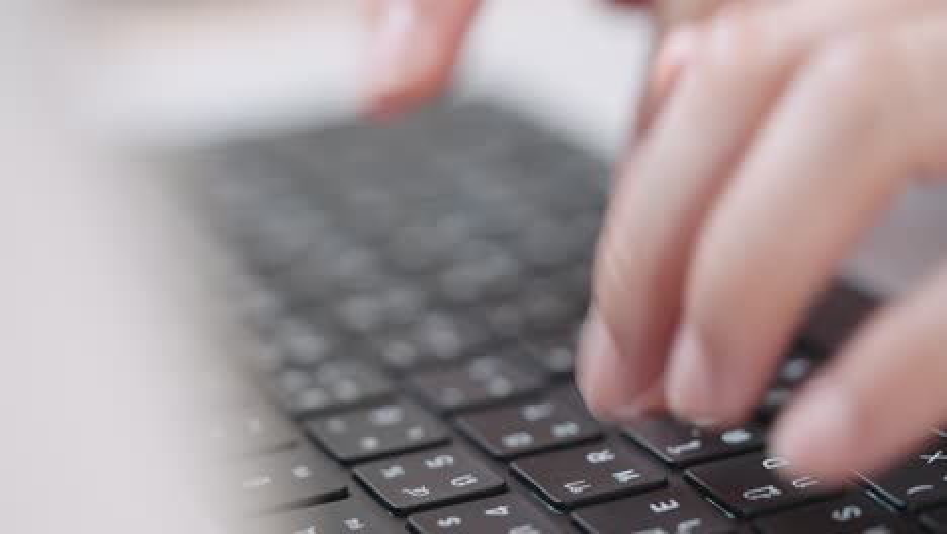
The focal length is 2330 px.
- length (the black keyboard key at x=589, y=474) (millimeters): 17
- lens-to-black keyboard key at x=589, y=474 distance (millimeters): 276
